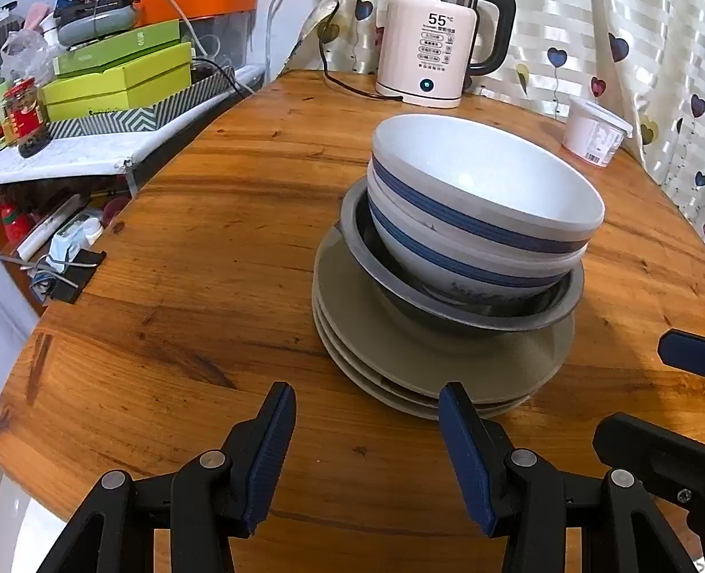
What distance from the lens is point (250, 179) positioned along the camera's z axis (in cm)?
29.6

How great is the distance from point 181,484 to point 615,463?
125 millimetres

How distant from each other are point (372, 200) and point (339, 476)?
0.399 ft

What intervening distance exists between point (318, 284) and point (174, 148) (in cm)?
41.5

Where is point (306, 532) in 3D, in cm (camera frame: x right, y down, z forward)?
(-2.1, 10.4, 12.1)

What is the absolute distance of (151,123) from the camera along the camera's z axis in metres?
0.378

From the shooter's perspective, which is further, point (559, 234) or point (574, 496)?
point (559, 234)

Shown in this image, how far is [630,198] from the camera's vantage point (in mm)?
382

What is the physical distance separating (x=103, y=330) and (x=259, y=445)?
16.5 centimetres

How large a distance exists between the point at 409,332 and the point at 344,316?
31mm

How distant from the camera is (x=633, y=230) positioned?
31.6 centimetres

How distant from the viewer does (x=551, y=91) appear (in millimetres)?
591

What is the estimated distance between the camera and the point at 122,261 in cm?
22.0

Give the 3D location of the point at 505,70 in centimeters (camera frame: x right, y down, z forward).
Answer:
(30.2, -43.9, 55.8)

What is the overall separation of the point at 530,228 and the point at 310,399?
0.125 m

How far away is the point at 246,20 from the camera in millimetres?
565

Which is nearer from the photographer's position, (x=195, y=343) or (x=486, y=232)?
(x=486, y=232)

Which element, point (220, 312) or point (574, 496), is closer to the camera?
point (574, 496)

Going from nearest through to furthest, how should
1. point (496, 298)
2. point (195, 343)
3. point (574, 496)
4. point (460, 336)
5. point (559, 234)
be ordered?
point (574, 496) < point (559, 234) < point (496, 298) < point (460, 336) < point (195, 343)

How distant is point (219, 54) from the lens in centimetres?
54.4

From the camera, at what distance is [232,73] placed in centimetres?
51.1

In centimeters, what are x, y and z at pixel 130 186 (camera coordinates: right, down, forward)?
(-29.6, -13.6, 38.6)

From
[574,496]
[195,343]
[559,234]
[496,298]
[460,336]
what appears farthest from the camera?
[195,343]
